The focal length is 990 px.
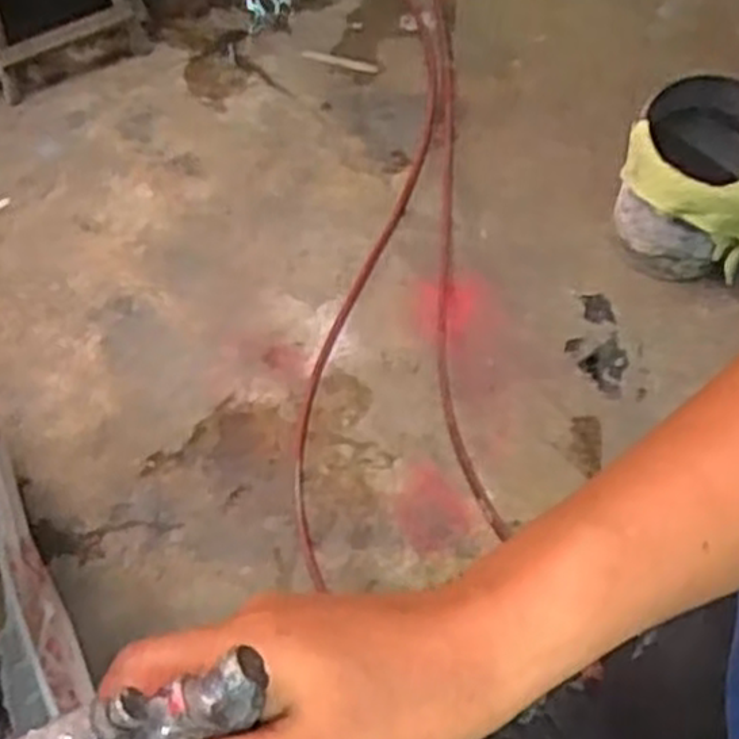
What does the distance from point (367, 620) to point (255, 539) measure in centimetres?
115.4

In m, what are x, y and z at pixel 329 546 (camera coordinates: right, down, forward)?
(-0.060, 0.263, 1.459)

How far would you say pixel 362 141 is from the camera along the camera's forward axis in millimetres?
1851

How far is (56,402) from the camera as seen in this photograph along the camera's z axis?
1.580 metres

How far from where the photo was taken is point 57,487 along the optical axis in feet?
4.913

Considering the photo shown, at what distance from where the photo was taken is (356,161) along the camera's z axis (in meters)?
1.828

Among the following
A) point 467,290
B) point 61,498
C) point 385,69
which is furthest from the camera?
point 385,69

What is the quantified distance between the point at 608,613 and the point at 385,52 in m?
1.772

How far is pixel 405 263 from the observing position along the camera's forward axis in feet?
5.595

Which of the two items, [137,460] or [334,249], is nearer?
[137,460]

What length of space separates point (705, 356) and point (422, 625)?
1.395 metres

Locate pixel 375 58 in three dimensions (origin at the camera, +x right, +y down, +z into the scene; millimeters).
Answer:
(10, -584, 1955)

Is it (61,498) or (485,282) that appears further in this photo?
(485,282)

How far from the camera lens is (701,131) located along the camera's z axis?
1618 millimetres

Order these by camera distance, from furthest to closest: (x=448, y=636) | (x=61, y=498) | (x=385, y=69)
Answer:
(x=385, y=69), (x=61, y=498), (x=448, y=636)

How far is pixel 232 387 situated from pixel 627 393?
0.630 m

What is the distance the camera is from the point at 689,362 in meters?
1.609

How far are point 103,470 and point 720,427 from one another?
128.3cm

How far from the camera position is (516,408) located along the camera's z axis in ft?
5.176

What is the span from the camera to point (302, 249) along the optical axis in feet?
5.650

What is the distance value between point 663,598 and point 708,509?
0.034 m

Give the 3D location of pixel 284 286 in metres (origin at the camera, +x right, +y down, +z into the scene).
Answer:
(-0.142, -0.137, 1.682)

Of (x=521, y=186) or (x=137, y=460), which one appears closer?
(x=137, y=460)
